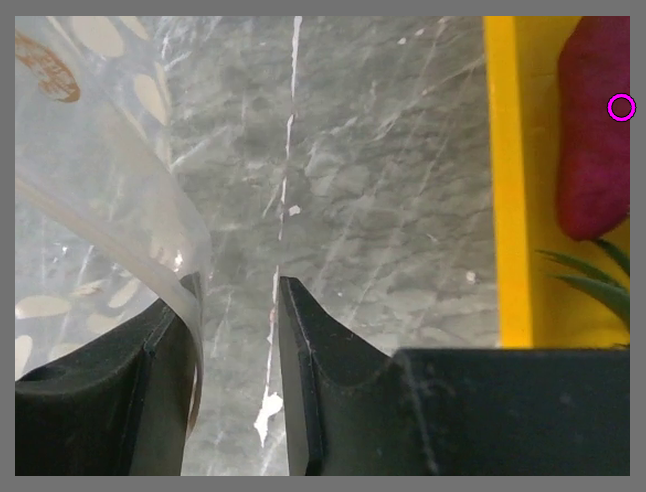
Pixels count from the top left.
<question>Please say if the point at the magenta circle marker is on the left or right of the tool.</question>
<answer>Pretty sure it's right.</answer>
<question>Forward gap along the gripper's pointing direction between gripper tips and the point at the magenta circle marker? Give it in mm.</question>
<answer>Looks like 86 millimeters.</answer>
